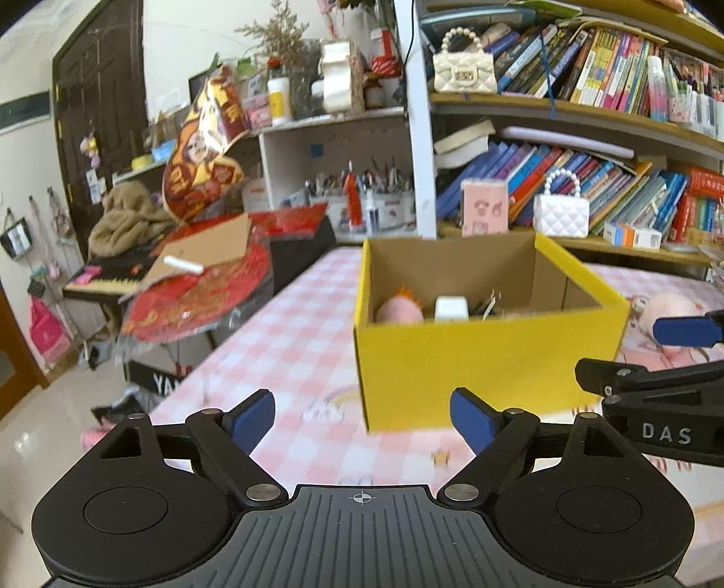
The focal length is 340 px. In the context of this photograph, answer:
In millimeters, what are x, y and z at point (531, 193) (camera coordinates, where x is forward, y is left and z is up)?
(632, -358, 251)

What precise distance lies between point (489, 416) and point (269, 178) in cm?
85.4

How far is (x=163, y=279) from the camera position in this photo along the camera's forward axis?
25.14 inches

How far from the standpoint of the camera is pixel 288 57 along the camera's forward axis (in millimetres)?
688

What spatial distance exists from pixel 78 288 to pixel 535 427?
1151mm

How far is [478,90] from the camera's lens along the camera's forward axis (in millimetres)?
515

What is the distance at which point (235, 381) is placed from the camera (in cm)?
37.6

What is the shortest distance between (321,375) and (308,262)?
362 millimetres

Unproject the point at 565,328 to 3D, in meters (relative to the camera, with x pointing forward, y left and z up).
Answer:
(0.231, -0.157, -0.014)

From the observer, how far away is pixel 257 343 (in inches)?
17.45

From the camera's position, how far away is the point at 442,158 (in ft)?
2.106

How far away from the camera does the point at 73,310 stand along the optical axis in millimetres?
1664

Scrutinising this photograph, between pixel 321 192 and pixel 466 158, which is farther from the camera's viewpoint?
pixel 321 192

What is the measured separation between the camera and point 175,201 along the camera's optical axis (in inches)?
30.41

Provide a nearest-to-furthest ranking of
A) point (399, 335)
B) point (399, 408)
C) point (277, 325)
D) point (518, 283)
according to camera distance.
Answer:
1. point (399, 335)
2. point (399, 408)
3. point (518, 283)
4. point (277, 325)

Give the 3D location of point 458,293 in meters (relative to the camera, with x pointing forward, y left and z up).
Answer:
(0.449, -0.128, 0.023)

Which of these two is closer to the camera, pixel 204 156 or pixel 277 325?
pixel 277 325

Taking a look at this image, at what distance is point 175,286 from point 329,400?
46.3cm

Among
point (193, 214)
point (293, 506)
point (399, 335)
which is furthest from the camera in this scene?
point (193, 214)

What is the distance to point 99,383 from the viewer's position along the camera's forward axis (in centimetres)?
148.7

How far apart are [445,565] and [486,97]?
696 mm

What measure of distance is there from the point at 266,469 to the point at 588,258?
2.456 ft

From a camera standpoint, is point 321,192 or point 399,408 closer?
point 399,408
